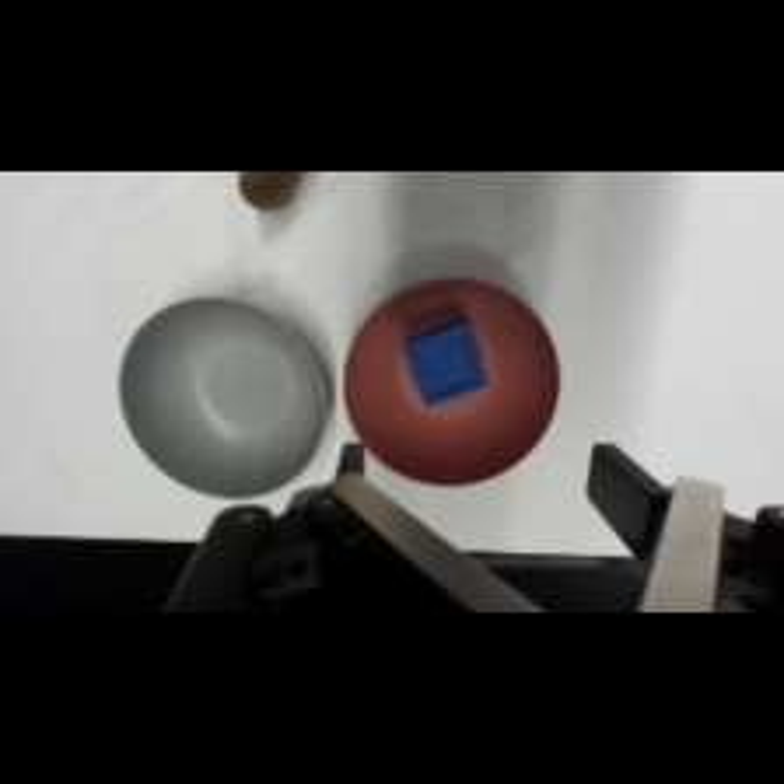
Which of the round reddish bowl at (477, 435) or the blue cube at (446, 362) would throw a shadow covering less area if both stood equally far from a single light?
Answer: the blue cube
Which of the round reddish bowl at (477, 435) or the blue cube at (446, 362) would throw a shadow covering more area if both stood equally far from a single light?
Answer: the round reddish bowl
